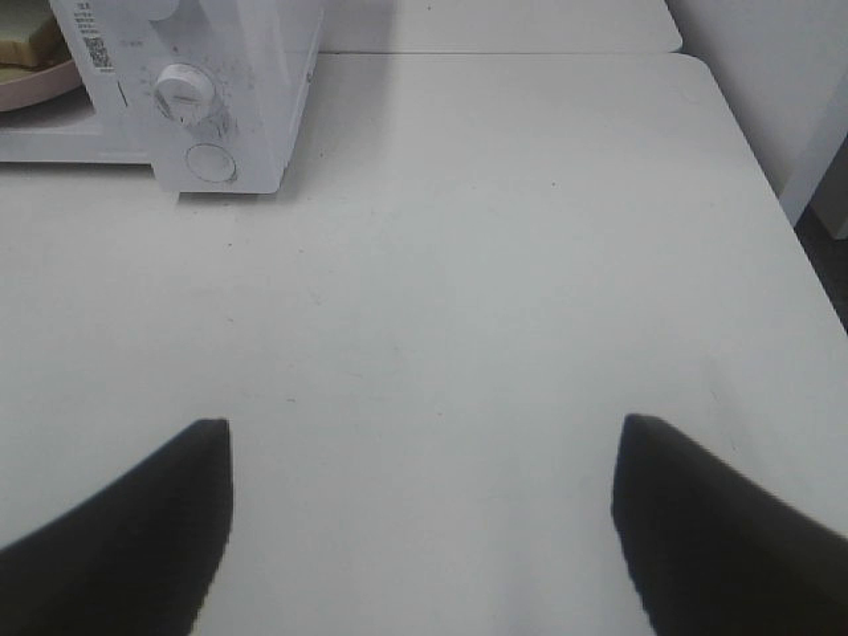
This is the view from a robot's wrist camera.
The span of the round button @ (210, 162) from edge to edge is 0.034 m.
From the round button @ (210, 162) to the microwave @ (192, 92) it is 0.069 m.
